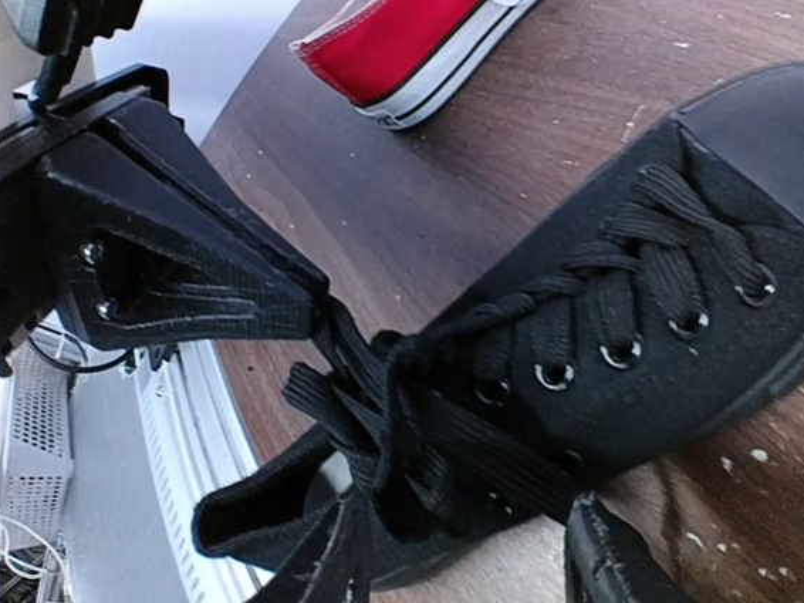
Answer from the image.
Input: Do we move right or left to line up with the black canvas shoe at (703, 269)?
Output: right
Input: how much further forward from the jaw tips to the red shoe at (416, 30)
In mm, please. A rough figure will do. Just the number.
Output: 184
Input: What's the planar correction from the current tool axis to the red shoe at (416, 30) in mm? A rough figure will do. Just the number. Use signs: + is right and down.
Output: (-22, -102)
Input: how far do the fingers have to go forward to get to the black canvas shoe at (703, 269)
In mm, please. A rough figure will do. Just the number.
Output: 24
Input: Based on the wrist camera image, which vertical direction must the end effector shift to point directly at the black canvas shoe at (703, 269)?
Output: up
